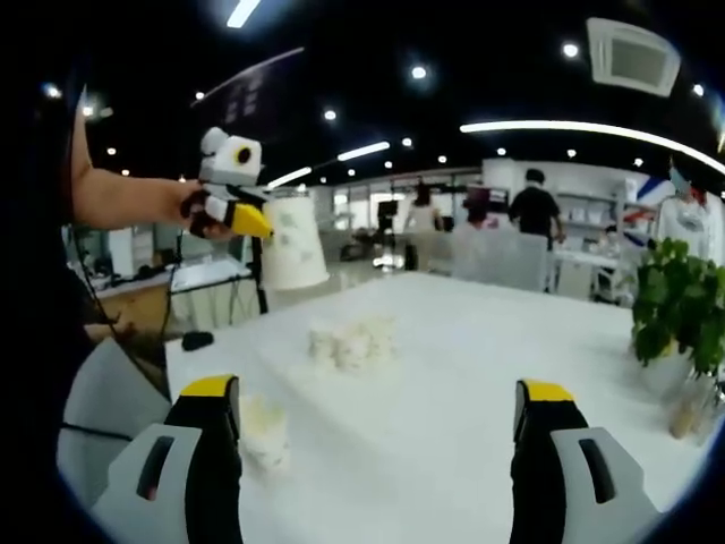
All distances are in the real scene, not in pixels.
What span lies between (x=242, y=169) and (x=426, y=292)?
81.3 centimetres

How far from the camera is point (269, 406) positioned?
0.222 m

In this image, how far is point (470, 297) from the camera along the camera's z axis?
872mm

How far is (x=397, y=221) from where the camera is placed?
17.551 feet

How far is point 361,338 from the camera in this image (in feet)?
1.386

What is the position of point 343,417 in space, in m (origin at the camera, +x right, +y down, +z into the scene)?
(-0.046, 0.216, 0.318)

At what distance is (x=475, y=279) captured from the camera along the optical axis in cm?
112.7

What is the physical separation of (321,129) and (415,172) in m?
2.539

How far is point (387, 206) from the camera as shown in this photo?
488.4 centimetres

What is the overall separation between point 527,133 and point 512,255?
4.245 metres

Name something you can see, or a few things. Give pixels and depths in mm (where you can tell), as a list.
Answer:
- plant (680,297)
- cup (297,247): 204 mm

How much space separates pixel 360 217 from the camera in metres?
5.499

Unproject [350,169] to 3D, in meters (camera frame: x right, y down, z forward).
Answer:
(-0.556, -2.510, 5.274)

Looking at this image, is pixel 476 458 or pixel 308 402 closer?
pixel 476 458

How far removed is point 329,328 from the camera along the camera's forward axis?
18.14 inches

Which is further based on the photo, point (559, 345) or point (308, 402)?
point (559, 345)

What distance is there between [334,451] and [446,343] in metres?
0.369

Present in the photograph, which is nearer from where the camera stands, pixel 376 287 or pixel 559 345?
pixel 559 345
